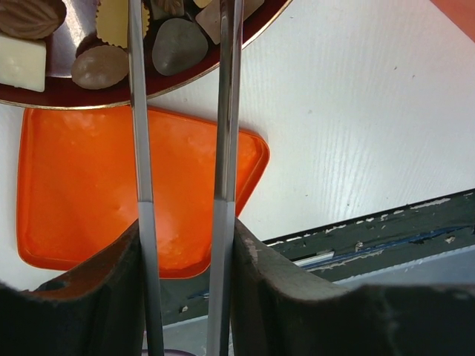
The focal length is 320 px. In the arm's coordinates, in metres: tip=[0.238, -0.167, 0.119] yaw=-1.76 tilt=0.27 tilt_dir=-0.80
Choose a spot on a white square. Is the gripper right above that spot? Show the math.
White square: pixel (19, 55)
Where the gripper would land: (187, 219)
Error right in the picture ≈ -0.080 m
Error up in the picture ≈ 0.054 m
Picture right, in the arm's axes = (cos(yaw), sin(yaw)) = (cos(-1.76), sin(-1.76)) = (-0.188, -0.982)
Picture up, in the arm's axes = (-sin(yaw), cos(yaw)) = (0.982, -0.188)
Move = error right * picture right + error up * picture up = -0.080 * (-0.188, -0.982) + 0.054 * (0.982, -0.188) = (0.068, 0.068) m
Goal = tip + move = (0.238, -0.167) + (0.068, 0.068) = (0.306, -0.099) m
Distance to move = sqrt(0.068^2 + 0.068^2) = 0.096 m
Lined up (within 0.02 m)? 0.096 >= 0.02, so no
